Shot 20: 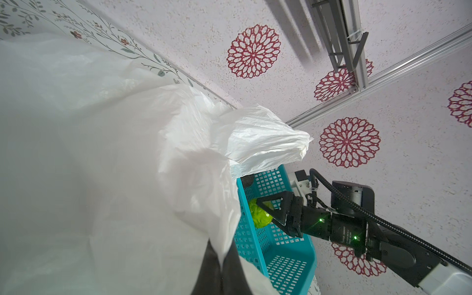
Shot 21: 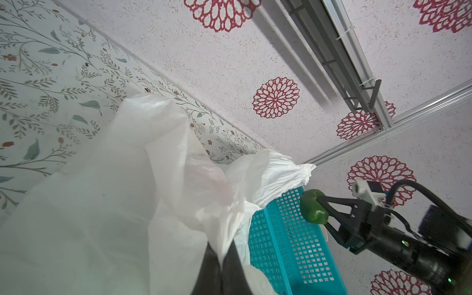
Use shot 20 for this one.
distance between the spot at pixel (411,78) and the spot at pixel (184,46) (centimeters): 83
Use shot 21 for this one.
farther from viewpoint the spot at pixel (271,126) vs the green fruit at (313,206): spot at pixel (271,126)
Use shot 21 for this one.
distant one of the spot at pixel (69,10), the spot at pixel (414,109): spot at pixel (414,109)
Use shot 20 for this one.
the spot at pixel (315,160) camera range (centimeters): 78
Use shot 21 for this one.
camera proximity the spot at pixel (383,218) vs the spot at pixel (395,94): spot at pixel (383,218)
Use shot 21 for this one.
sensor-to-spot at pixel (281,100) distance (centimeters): 63
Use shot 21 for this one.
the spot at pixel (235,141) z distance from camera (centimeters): 61
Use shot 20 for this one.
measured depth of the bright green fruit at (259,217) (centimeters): 42
